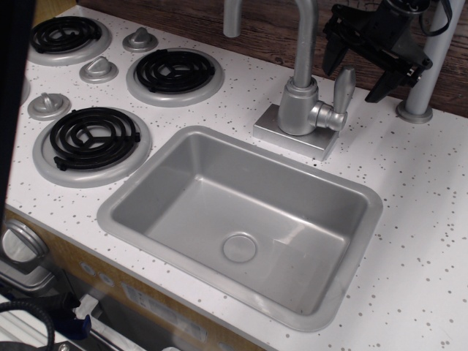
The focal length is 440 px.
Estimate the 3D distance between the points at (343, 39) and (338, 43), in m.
0.006
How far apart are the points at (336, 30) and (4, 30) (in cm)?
34.6
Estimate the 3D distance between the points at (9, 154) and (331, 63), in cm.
35.5
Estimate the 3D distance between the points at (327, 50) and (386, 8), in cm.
7.4
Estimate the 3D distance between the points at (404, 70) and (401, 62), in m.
0.008
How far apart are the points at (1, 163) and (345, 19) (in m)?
0.342
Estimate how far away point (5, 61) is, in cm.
12.7
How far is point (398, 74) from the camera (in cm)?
40.4
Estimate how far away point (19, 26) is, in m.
0.124
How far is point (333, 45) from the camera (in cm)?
42.1
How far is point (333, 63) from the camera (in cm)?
43.9
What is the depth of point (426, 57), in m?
0.397
